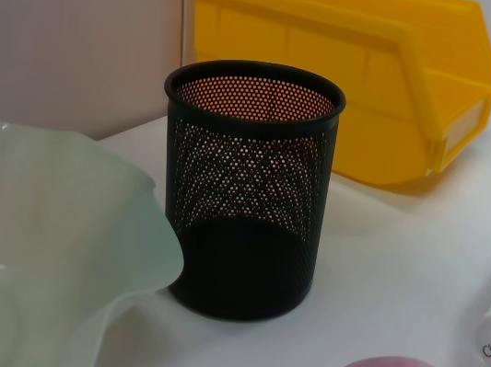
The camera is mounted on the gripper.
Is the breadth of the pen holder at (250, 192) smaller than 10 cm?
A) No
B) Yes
B
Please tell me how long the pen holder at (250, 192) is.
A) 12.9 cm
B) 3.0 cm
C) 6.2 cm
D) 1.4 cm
A
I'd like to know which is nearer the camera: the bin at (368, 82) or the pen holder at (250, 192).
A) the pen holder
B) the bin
A
